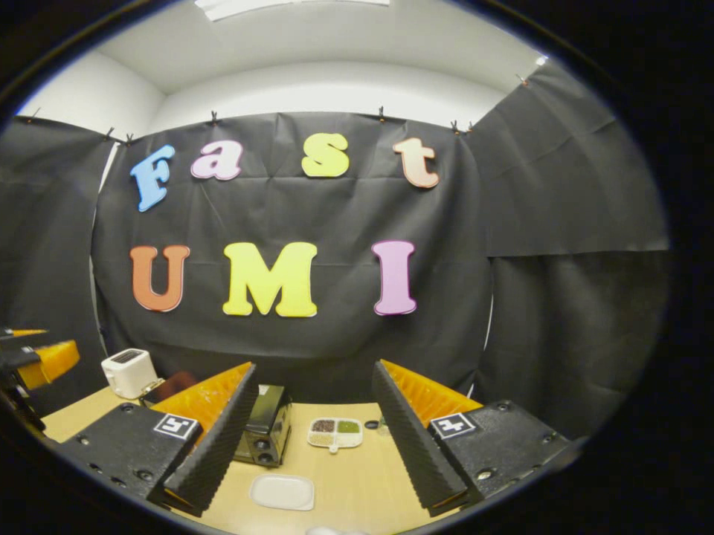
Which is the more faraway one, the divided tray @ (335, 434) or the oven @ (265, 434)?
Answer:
The divided tray is farther.
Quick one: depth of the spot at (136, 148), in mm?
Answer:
It's 740 mm away.
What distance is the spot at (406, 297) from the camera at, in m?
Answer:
Roughly 0.867 m from the viewpoint.
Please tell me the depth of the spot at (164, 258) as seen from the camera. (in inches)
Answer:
It's roughly 29.9 in from the lens.
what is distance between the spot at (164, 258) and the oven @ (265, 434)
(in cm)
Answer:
Around 87.3 cm.
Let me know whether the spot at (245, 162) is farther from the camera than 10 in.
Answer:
yes
